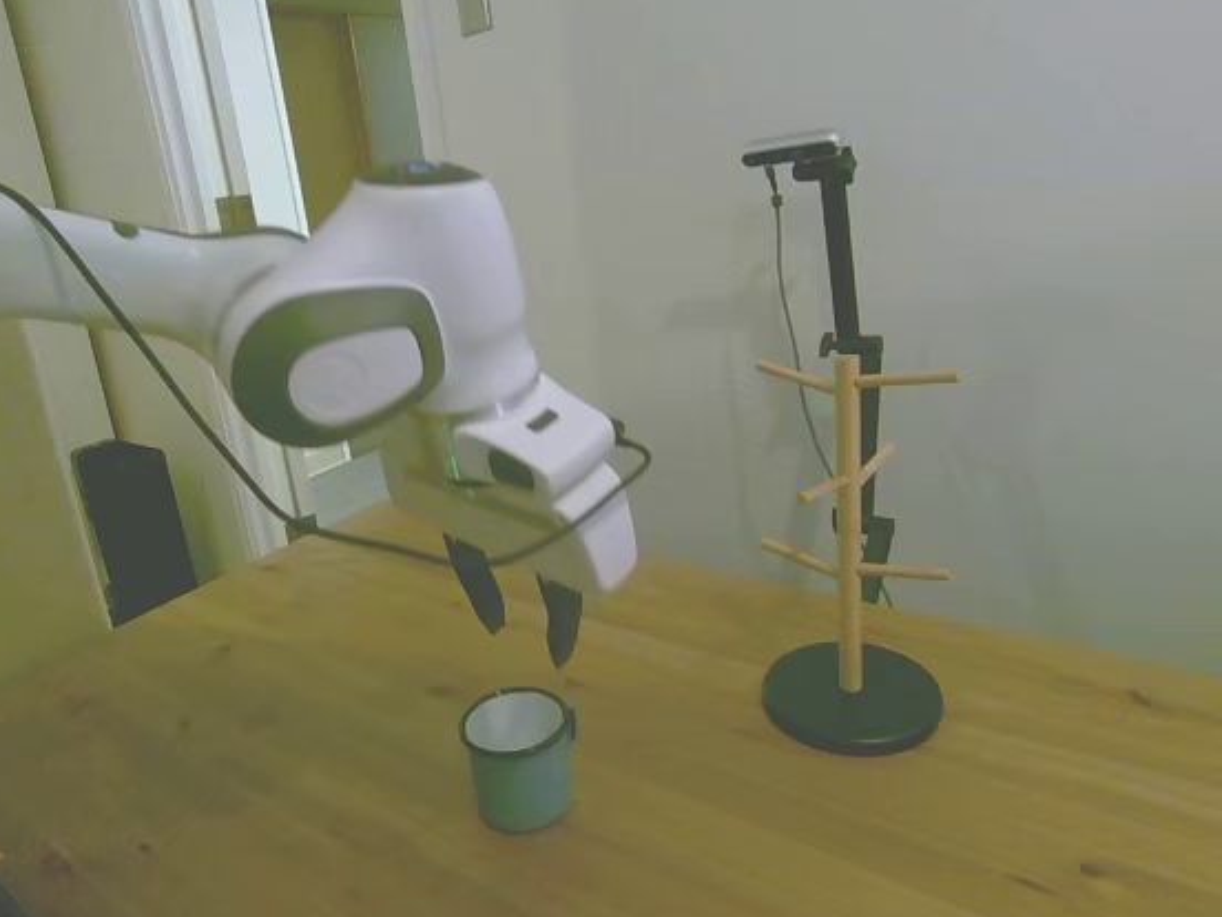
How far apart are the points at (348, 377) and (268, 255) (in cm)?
11.0
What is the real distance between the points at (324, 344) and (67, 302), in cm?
16.2
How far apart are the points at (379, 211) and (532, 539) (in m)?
0.223
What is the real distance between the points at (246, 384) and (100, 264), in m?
0.124
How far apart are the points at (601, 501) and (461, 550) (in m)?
0.158
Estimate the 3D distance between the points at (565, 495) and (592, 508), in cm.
1.8
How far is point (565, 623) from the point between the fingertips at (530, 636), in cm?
5.8
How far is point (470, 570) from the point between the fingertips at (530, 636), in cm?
6.8
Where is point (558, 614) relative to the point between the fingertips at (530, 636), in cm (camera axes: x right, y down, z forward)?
1.8, -3.1, -6.1
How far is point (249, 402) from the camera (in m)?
0.443
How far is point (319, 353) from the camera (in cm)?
43.2
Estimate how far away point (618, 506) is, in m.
0.518
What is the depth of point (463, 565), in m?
0.638
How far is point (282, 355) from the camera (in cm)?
43.0
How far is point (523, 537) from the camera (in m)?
0.552
